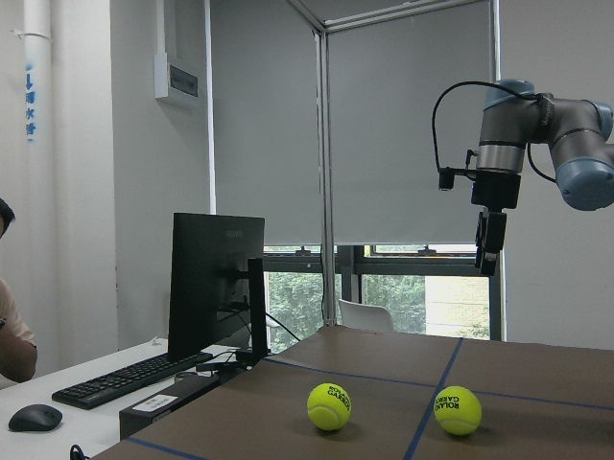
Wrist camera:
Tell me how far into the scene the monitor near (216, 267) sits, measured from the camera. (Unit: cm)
106.2cm
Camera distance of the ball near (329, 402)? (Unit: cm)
70.3cm
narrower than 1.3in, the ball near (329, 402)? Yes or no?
No
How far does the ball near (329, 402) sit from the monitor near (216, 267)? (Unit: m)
0.476m
